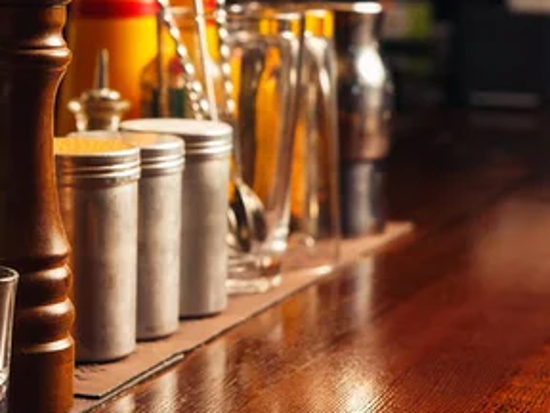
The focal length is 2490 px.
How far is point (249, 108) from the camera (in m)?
1.374
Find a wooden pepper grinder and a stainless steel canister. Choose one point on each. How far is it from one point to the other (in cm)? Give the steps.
Wooden pepper grinder: at (23, 146), depth ≈ 108.4 cm
Stainless steel canister: at (102, 241), depth ≈ 114.7 cm
Difference across the image ≈ 5.6 cm
Depth difference = 114.7 − 108.4 = 6.3 cm
Straight-line distance = √(difference across the image² + depth difference²) = √(5.6² + 6.3²) = 8.4 cm
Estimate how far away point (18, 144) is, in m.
1.084
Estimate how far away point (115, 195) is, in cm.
115.2
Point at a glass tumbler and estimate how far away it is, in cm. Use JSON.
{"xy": [264, 130], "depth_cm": 137.6}
